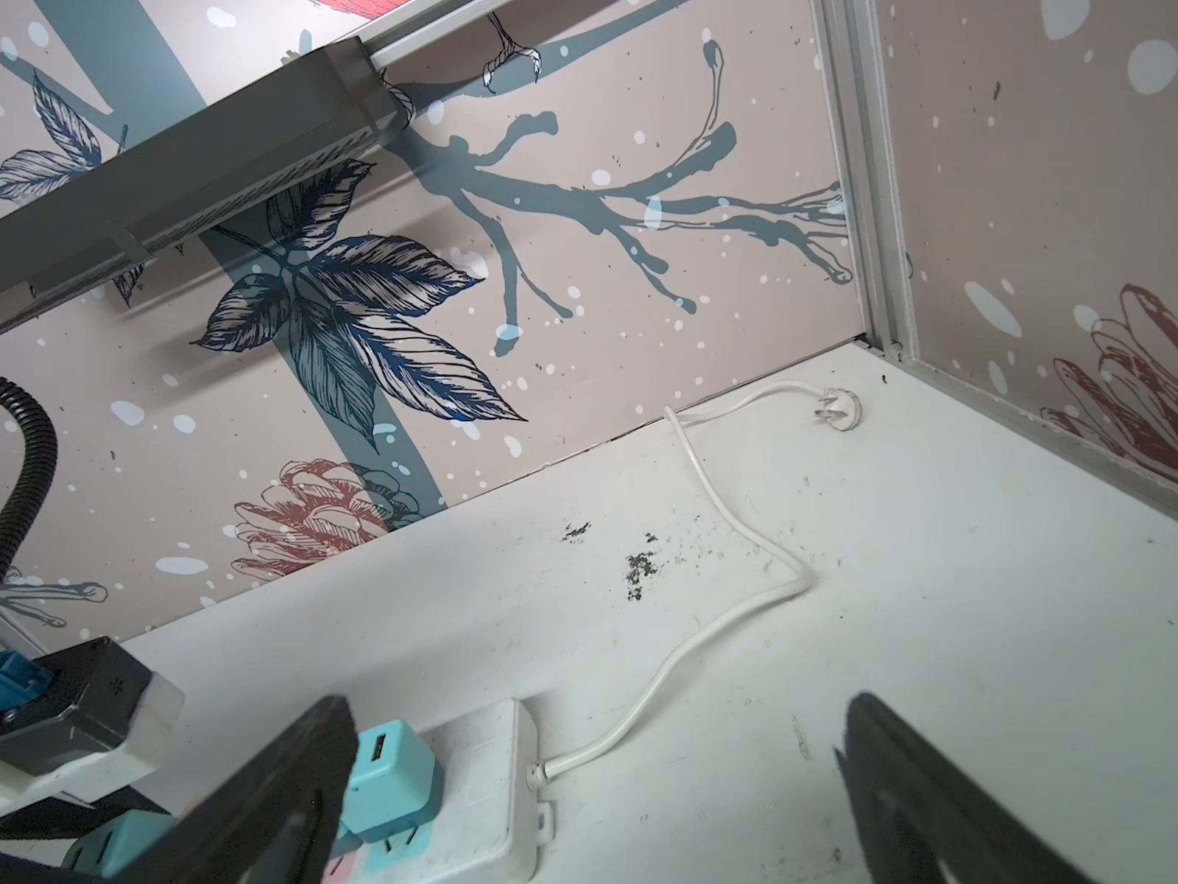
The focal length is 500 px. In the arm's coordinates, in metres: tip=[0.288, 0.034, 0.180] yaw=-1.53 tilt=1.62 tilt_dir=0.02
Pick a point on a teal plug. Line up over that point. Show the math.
Teal plug: pixel (392, 802)
Going straight down, the gripper lands: below the image
Offset right in the image ≈ -0.149 m
Offset up in the image ≈ 0.084 m
Image right, in the arm's axes = (cos(yaw), sin(yaw)) = (cos(-1.53), sin(-1.53)) = (0.041, -0.999)
Image up, in the arm's axes = (-sin(yaw), cos(yaw)) = (0.999, 0.041)
Move = offset right × image right + offset up × image up = -0.149 × (0.041, -0.999) + 0.084 × (0.999, 0.041) = (0.078, 0.152) m
Target = tip + move = (0.288, 0.034) + (0.078, 0.152) = (0.366, 0.186) m
Distance to move = √(0.078² + 0.152²) = 0.171 m
Lined up before moving (within 0.02 m)? 0.171 ≥ 0.02, so no
